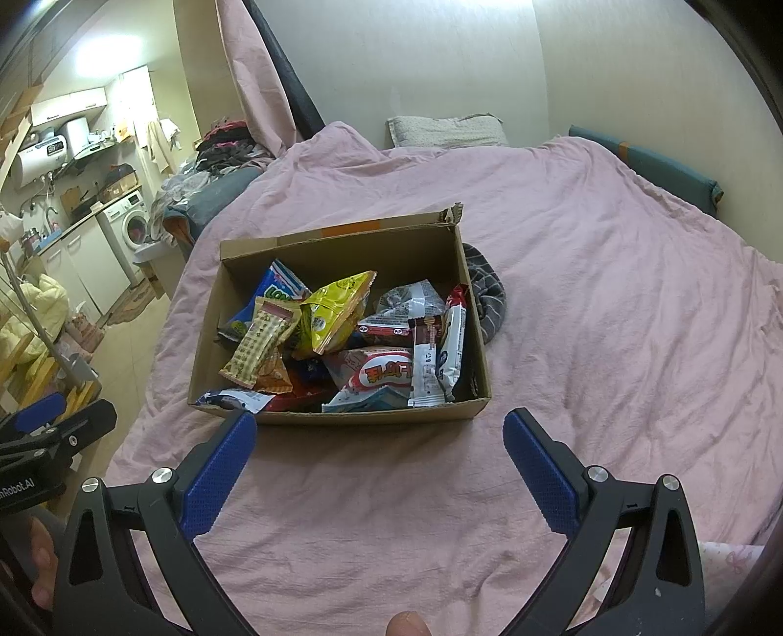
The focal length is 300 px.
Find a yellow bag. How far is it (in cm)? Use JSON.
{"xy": [338, 308], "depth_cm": 25.5}
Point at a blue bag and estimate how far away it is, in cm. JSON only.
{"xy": [279, 289], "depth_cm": 32.0}
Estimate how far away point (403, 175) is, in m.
0.911
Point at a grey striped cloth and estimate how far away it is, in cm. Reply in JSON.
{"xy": [485, 294], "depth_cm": 37.8}
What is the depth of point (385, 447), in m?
0.273
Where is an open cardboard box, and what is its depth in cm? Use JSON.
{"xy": [338, 419], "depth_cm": 23.7}
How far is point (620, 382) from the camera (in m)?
0.253
